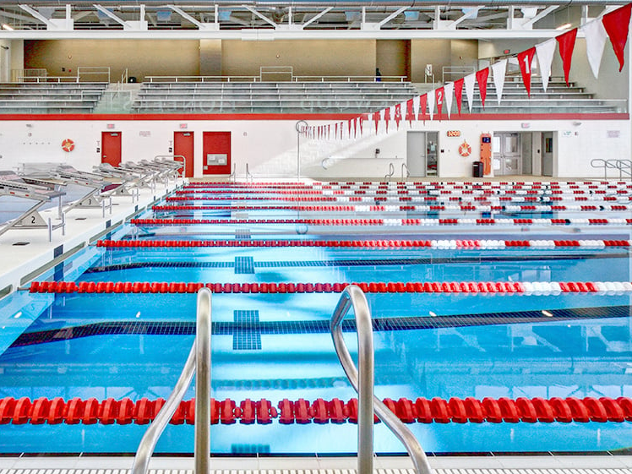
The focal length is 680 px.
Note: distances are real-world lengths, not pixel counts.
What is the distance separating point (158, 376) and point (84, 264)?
346 centimetres

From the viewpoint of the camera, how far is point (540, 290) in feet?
17.7

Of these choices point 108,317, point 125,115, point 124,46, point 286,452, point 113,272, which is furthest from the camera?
point 124,46

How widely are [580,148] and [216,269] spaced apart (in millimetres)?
21916

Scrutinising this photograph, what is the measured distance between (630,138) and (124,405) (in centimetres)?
2616

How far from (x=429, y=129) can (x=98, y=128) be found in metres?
11.8

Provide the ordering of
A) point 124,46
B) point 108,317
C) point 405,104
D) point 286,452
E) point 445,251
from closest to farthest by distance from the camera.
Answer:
point 286,452 → point 108,317 → point 445,251 → point 405,104 → point 124,46

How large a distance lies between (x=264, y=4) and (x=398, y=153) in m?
7.42

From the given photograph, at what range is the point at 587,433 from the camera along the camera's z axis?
2.91 m

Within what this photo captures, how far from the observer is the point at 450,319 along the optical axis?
4.89 m

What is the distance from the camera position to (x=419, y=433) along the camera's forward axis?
279cm

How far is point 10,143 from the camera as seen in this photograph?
75.5ft

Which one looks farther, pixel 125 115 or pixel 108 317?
pixel 125 115

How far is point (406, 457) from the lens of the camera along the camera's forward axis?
2.40 meters

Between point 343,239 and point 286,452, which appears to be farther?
point 343,239

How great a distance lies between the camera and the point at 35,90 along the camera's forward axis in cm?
2535

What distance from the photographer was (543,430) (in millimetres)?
2925

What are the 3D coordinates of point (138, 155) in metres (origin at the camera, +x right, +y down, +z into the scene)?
(-6.40, -2.97, 24.11)

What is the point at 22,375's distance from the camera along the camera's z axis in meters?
3.46

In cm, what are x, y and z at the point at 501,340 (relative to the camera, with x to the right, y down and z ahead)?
(115, 65, 441)

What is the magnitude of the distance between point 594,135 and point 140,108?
16.3 m

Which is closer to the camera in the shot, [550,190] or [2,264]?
[2,264]

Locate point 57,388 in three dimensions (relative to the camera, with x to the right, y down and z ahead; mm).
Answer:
(-1274, 747, 3250)
